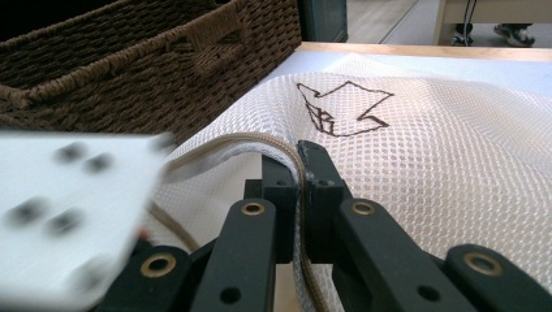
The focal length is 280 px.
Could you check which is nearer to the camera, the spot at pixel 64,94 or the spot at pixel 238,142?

The spot at pixel 238,142.

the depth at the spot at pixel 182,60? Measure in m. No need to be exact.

0.28 metres.

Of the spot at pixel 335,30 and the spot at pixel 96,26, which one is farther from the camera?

The spot at pixel 335,30.

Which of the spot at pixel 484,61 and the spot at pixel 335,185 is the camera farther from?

The spot at pixel 484,61.

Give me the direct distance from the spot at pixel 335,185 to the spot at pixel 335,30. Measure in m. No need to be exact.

1.86 metres.

